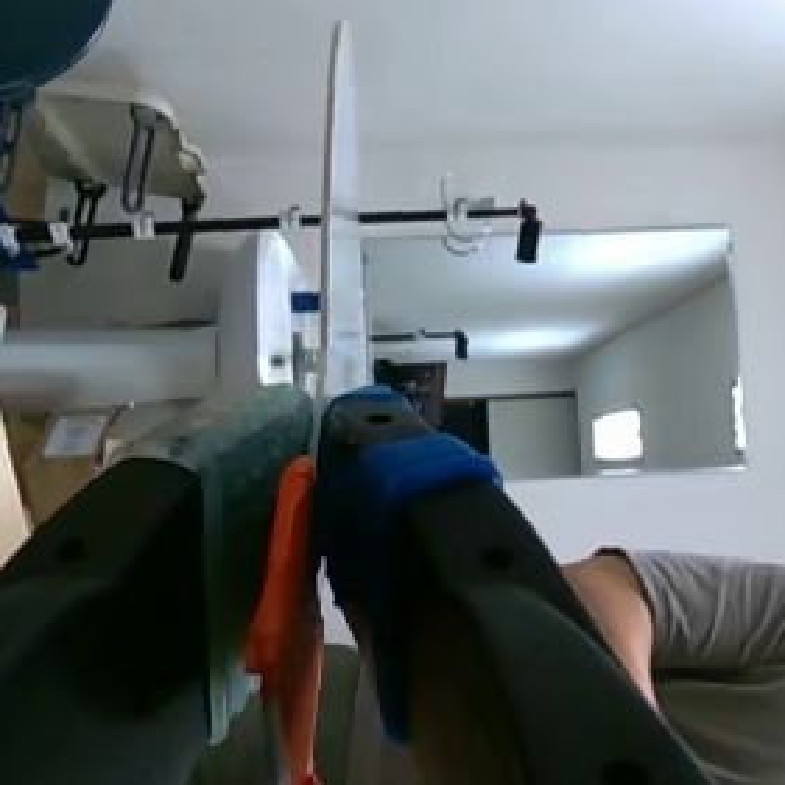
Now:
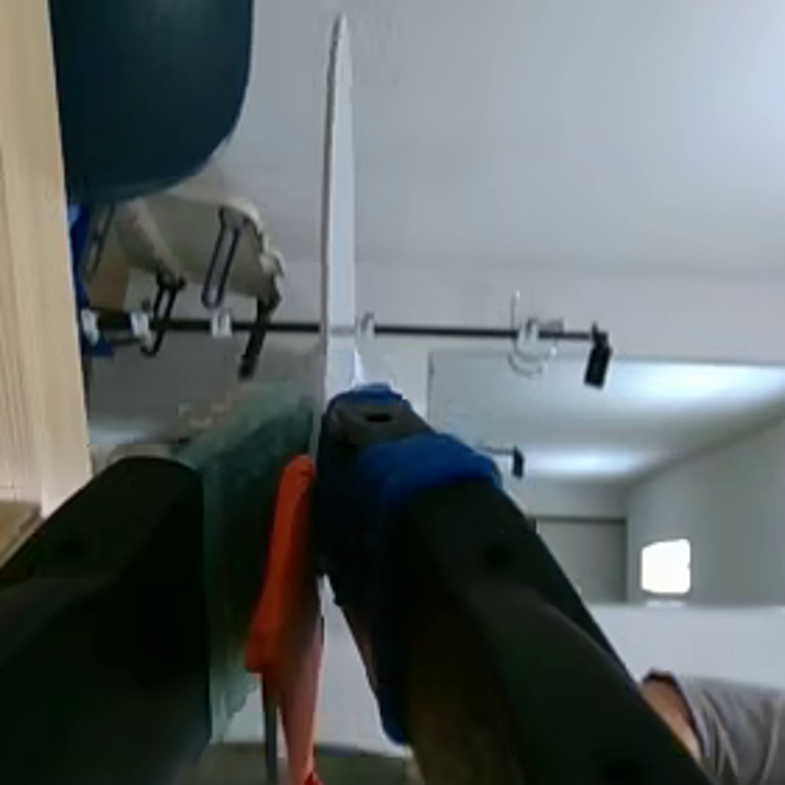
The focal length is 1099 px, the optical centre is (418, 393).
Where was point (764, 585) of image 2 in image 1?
[711, 445]
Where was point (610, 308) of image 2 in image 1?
[535, 181]
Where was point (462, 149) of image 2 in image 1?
[376, 27]
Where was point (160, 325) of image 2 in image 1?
[82, 233]
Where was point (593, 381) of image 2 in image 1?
[526, 257]
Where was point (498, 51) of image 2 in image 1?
out of view
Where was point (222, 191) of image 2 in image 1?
[132, 88]
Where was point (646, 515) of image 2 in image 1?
[594, 386]
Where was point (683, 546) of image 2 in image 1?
[631, 415]
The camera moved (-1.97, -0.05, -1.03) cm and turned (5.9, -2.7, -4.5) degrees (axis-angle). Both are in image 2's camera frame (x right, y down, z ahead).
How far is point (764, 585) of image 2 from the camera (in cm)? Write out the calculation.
In image 1: (711, 445)
Lens distortion: small
Without the rotation = (711, 445) rotated by (-5.9, 2.7, 4.5) degrees = (761, 586)
Shift in x = 761 - 764 = -3 px, too small to triangulate
Estimated depth: about 254.6 cm
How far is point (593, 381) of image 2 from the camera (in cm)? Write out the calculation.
In image 1: (526, 257)
Lens distortion: small
Without the rotation = (526, 257) rotated by (-5.9, 2.7, 4.5) degrees = (584, 381)
Shift in x = 584 - 593 = -9 px, too small to triangulate
Estimated depth: about 192.3 cm
